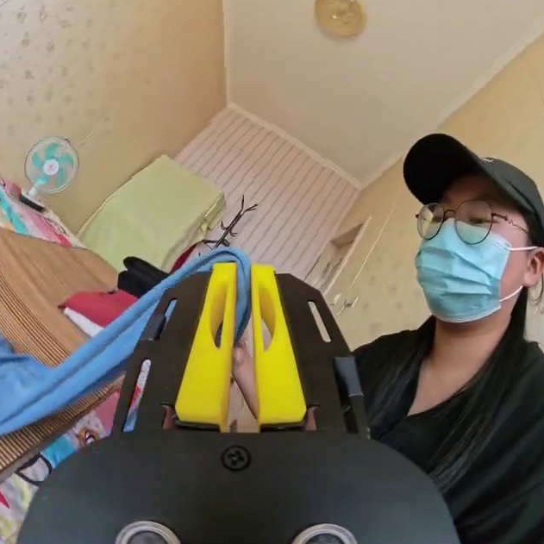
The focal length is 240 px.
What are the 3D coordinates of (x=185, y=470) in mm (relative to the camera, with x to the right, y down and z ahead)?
(-18, 45, 41)

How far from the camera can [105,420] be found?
0.389 meters

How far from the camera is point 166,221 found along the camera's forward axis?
1.911 metres

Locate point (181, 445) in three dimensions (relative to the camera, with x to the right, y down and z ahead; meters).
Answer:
(-0.020, 0.041, 0.046)

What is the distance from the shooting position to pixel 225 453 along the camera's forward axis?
1.83 inches

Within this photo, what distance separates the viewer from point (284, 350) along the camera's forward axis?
0.081m

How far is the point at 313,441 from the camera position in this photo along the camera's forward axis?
0.164 feet

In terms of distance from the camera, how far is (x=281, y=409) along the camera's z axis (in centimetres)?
6.4

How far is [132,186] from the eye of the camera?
1860mm

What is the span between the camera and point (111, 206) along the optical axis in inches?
70.76

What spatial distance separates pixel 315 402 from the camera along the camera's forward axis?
66 mm

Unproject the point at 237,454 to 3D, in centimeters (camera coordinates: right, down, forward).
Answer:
(-0.7, 4.3, 4.8)
